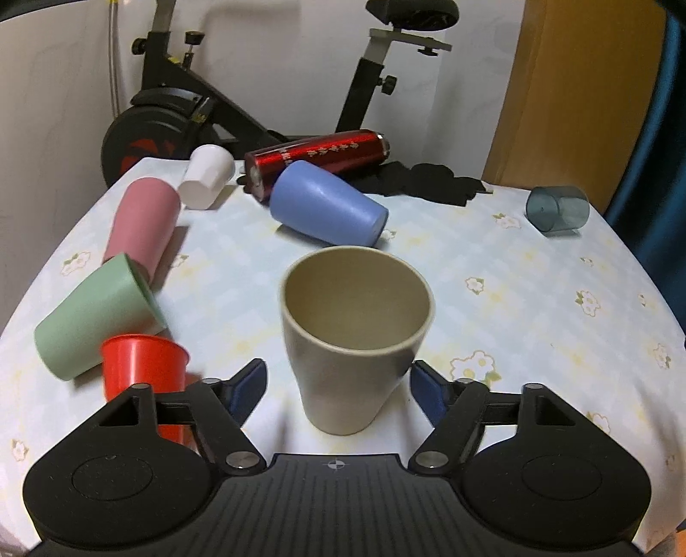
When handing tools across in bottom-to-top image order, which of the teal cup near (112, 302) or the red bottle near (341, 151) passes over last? the red bottle
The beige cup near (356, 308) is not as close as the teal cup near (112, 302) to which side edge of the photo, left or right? left
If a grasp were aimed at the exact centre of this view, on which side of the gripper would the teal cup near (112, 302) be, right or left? left
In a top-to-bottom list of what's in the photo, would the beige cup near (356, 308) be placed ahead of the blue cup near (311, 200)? no
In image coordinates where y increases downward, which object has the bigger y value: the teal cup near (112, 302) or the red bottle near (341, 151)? the teal cup
